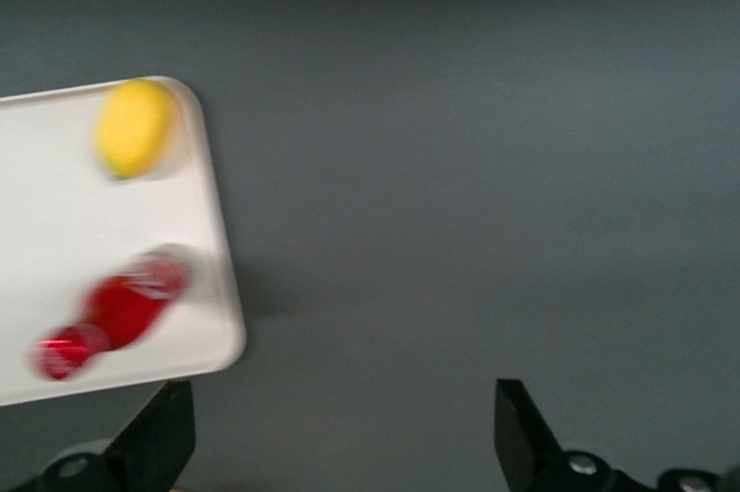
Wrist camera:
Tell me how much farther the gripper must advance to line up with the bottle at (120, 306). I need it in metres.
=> Along the gripper's pointing direction, the bottle at (120, 306) lies ahead of the fingertips by 0.196 meters.
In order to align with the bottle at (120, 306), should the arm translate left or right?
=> The bottle at (120, 306) lies to the gripper's left.
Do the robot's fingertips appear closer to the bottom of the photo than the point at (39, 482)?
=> No.
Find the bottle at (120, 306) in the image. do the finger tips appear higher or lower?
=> In the image, the finger tips appear lower than the bottle at (120, 306).
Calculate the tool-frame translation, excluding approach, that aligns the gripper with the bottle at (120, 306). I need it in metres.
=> Aligning the claw with the bottle at (120, 306) in the end effector's frame takes 0.165 meters left and 0.037 meters down.
